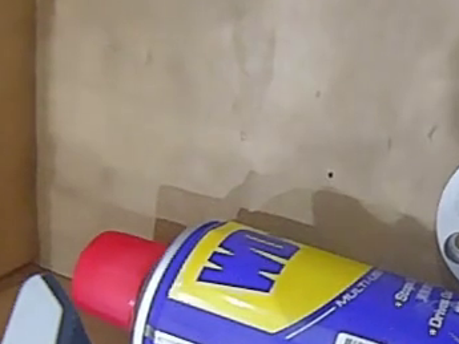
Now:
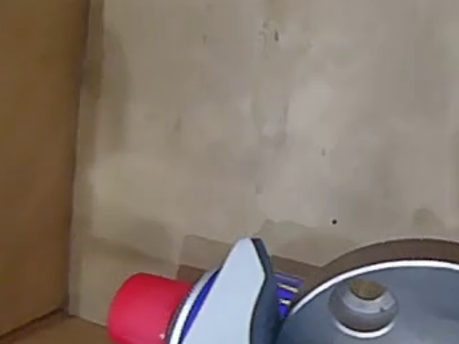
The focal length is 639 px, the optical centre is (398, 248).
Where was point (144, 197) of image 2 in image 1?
[115, 141]
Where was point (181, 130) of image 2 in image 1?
[153, 64]
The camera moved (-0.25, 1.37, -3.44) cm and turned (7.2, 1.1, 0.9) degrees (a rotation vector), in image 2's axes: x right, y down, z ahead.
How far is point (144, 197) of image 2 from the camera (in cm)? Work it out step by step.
Match in image 1: (115, 141)
Lens distortion: small
Without the rotation = (115, 141) rotated by (-7.2, -1.1, -0.9) degrees = (103, 226)
Shift in x = 103 - 144 = -41 px
Pixels from centre = 103 - 398 = -295 px
Depth = (focal length · move right - pixels from centre · move ahead) / shift = (639 · (-0.25) - (-295) · (-3.44)) / (-41) = (-159.75 - 1014.8) / (-41) = -1174.55 / (-41) = 28.6 cm
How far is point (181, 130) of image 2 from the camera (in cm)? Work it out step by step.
Match in image 1: (153, 64)
Lens distortion: small
Without the rotation = (153, 64) rotated by (-7.2, -1.1, -0.9) degrees = (144, 151)
Shift in x = 144 - 181 = -37 px
Pixels from centre = 144 - 398 = -254 px
Depth = (focal length · move right - pixels from centre · move ahead) / shift = (639 · (-0.25) - (-254) · (-3.44)) / (-37) = (-159.75 - 873.76) / (-37) = -1033.51 / (-37) = 27.9 cm
